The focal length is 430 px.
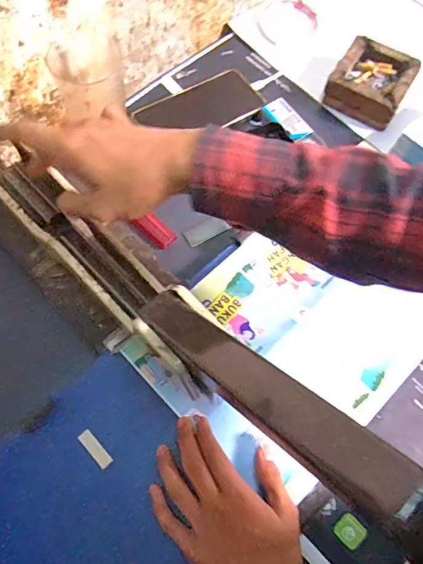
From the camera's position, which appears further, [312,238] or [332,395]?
[332,395]

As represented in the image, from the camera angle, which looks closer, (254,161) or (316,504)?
(254,161)

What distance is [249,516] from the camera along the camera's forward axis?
1.125 ft

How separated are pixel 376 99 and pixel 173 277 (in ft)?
1.131

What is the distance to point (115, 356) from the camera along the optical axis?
434mm

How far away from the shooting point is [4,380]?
439 mm

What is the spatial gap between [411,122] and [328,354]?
12.72 inches

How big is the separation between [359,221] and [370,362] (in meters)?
0.220

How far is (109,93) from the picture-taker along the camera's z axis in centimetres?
48.0

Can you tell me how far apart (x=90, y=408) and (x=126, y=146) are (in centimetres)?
25.9

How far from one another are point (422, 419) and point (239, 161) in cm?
34.1

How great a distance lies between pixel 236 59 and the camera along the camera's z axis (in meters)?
0.618

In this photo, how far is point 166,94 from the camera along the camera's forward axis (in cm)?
60.0

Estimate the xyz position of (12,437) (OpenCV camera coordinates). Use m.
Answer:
(-0.193, 0.152, 0.412)

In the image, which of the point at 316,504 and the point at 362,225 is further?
the point at 316,504

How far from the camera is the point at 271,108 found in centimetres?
57.7

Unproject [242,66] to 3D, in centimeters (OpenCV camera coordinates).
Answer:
(4.4, -29.9, 61.4)

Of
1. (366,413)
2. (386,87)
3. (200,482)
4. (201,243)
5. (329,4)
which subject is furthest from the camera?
(329,4)

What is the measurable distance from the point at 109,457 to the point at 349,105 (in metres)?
0.519

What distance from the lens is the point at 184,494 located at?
36.5 centimetres

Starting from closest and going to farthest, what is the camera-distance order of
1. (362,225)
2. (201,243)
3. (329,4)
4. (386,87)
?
(362,225) < (201,243) < (386,87) < (329,4)

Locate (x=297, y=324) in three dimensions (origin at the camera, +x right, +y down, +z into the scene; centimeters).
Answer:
(9.0, 4.5, 44.1)

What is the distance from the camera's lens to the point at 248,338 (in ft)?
1.442
